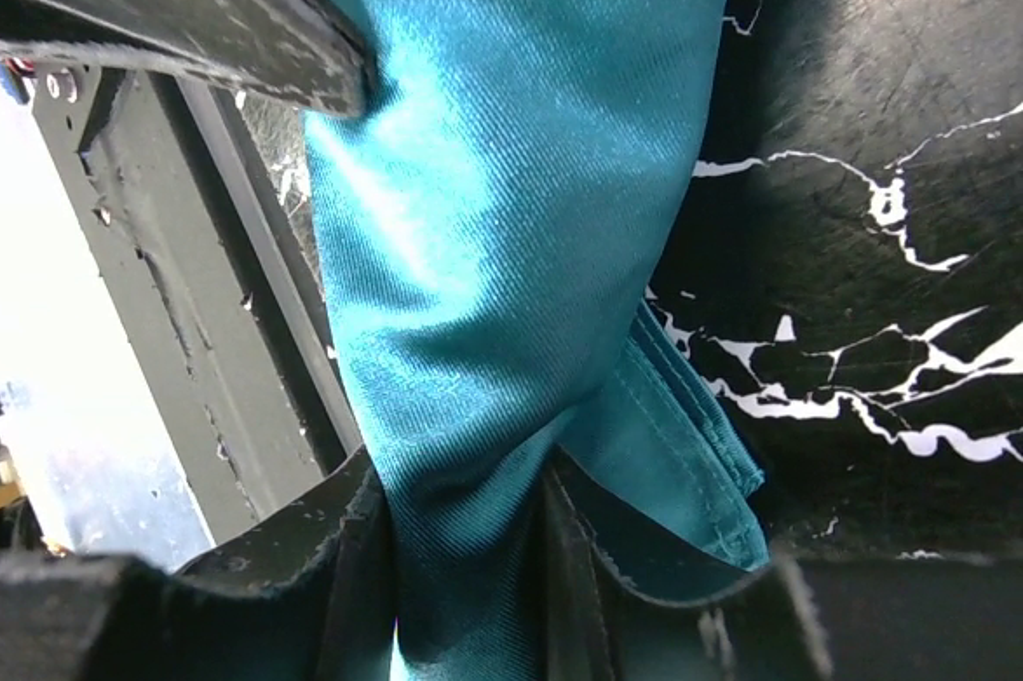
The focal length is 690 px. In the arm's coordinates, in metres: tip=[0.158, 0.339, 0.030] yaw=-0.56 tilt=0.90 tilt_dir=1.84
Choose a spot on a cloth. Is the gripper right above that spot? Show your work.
Cloth: at (494, 211)
Spot straight below the gripper: (525, 410)
Error right in the image ≈ 0.033 m, after correcting for the viewing angle (in raw pixels, the point is left of the landing spot)
Error up in the image ≈ 0.053 m
Image right, in the arm's axes = (cos(yaw), sin(yaw)) = (cos(-0.56), sin(-0.56)) = (0.847, -0.531)
Image up, in the arm's axes = (-sin(yaw), cos(yaw)) = (0.531, 0.847)
Move = error right × image right + error up × image up = 0.033 × (0.847, -0.531) + 0.053 × (0.531, 0.847) = (0.056, 0.027) m
Goal = tip + move = (0.158, 0.339) + (0.056, 0.027) = (0.214, 0.366) m
Distance to move = √(0.056² + 0.027²) = 0.062 m
Lined up (within 0.02 m)? 0.062 ≥ 0.02, so no
